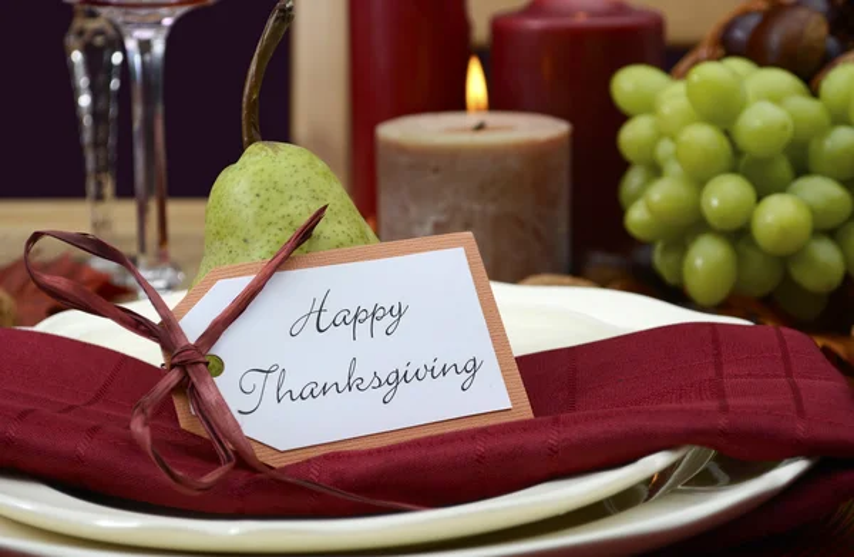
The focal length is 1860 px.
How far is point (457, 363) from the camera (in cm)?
50.4
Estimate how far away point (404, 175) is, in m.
0.762
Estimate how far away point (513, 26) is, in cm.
84.5
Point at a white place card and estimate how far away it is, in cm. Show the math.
Position in the image: (362, 349)
Endpoints: (191, 341), (504, 341)
Size in the image = 504 - 191 = 313 px
True size ~ 8.4 cm
Depth = focal length * true size / size in the image = 1860 * 8.4 / 313 = 49.9 cm
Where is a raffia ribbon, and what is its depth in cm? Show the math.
Position in the image: (184, 361)
Endpoints: (64, 232), (392, 509)
Size in the image = sqrt((392 - 64)**2 + (509 - 232)**2) = 429 px
True size ~ 11.1 cm
Depth = focal length * true size / size in the image = 1860 * 11.1 / 429 = 48.1 cm
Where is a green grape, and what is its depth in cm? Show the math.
Position in the image: (709, 269)
Endpoints: (705, 305), (713, 234)
Size in the image = sqrt((713 - 705)**2 + (305 - 234)**2) = 71 px
True size ~ 2.7 cm
Depth = focal length * true size / size in the image = 1860 * 2.7 / 71 = 70.7 cm
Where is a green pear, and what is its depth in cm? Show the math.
Position in the image: (276, 207)
Endpoints: (205, 217), (349, 197)
Size in the image = sqrt((349 - 205)**2 + (217 - 197)**2) = 145 px
True size ~ 4.1 cm
Depth = focal length * true size / size in the image = 1860 * 4.1 / 145 = 52.6 cm
